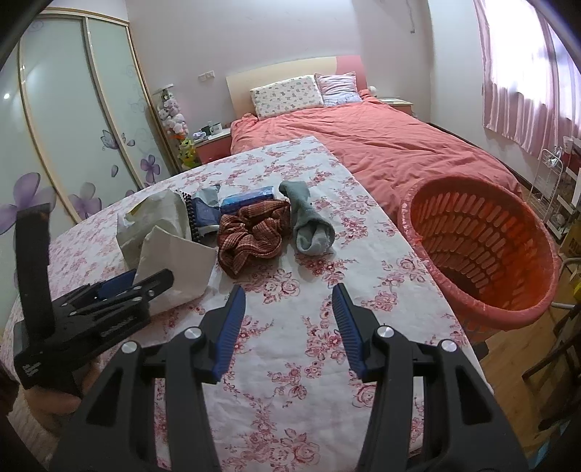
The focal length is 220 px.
I want to know how far the point at column 477, row 205 is from the camera. [centimetres] Roughly is fine.
30 centimetres
Quick one: depth of the point at column 241, row 255, in centimetres? Roughly is fine.
21 centimetres
which one is more distant the point at column 367, row 406 or the point at column 122, row 210
the point at column 122, row 210
Could you check which is nearer to the camera, the point at column 323, row 272 or the point at column 382, row 61?
the point at column 323, row 272
From the camera, how far is the point at column 455, row 190, in centimetres? Roughly is fine.
31 centimetres
